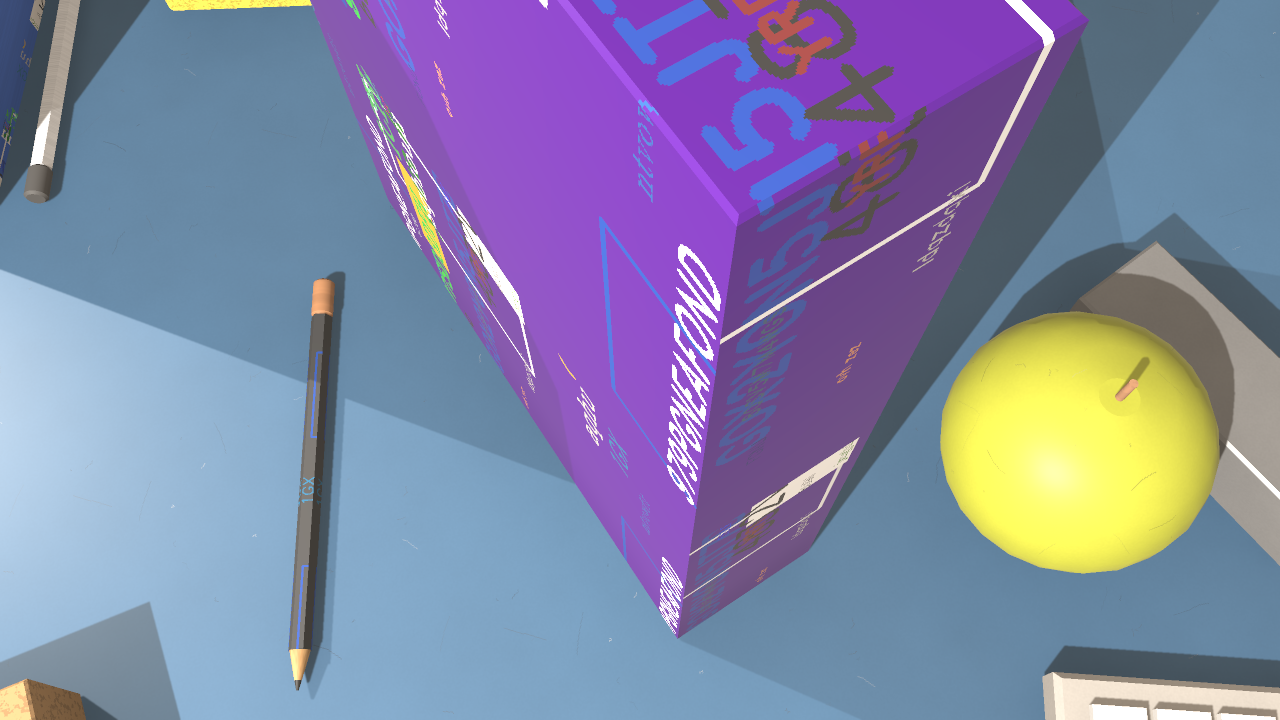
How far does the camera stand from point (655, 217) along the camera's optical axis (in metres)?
0.15

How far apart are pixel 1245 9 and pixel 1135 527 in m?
0.26

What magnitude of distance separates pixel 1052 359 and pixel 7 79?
0.40 meters

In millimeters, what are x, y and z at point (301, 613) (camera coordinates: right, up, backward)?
(-108, -81, -365)

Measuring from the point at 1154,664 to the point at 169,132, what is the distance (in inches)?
15.84

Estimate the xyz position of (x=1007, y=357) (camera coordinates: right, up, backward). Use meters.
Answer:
(0.109, 0.001, -0.339)

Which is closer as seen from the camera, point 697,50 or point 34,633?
point 697,50

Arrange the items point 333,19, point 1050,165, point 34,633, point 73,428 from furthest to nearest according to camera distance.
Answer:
1. point 1050,165
2. point 73,428
3. point 34,633
4. point 333,19

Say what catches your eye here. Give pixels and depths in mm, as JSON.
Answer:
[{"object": "pencil", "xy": [311, 479], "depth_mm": 382}]

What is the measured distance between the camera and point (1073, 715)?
0.34 meters

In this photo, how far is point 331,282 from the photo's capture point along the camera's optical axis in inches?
16.27

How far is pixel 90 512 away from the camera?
1.265ft

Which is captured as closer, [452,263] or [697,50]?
[697,50]

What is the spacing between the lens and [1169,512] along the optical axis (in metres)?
0.32

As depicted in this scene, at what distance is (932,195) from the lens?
0.516 feet

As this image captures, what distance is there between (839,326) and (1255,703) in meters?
0.25

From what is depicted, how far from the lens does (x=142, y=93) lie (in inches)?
17.87

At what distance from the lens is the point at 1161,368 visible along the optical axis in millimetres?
327
